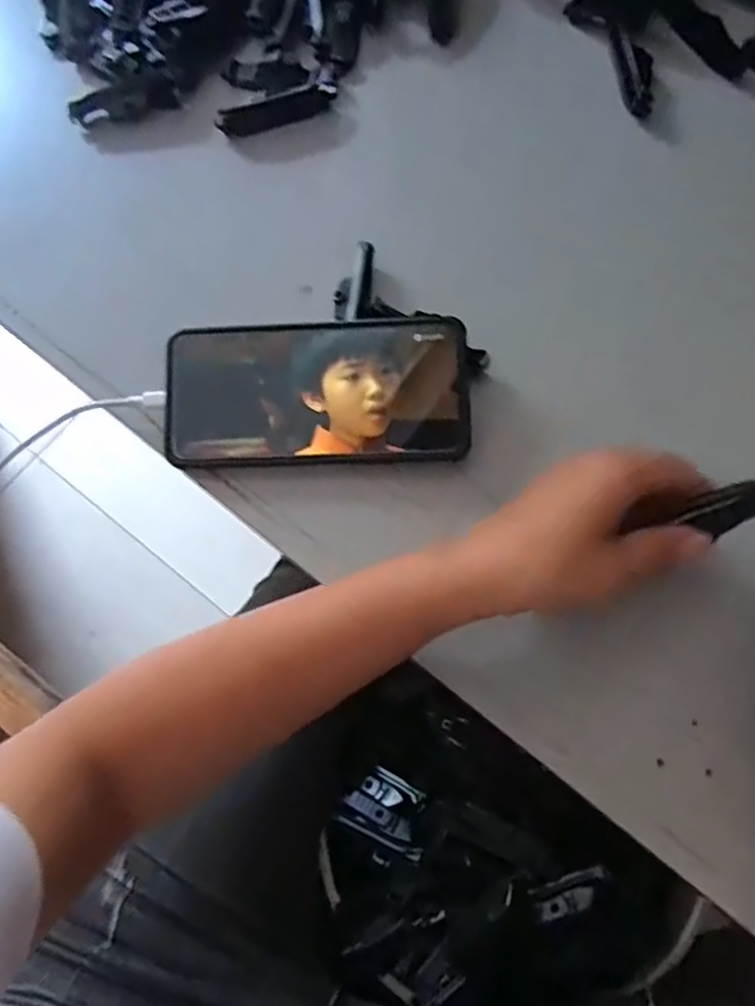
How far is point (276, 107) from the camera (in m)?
0.456
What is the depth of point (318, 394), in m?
0.371
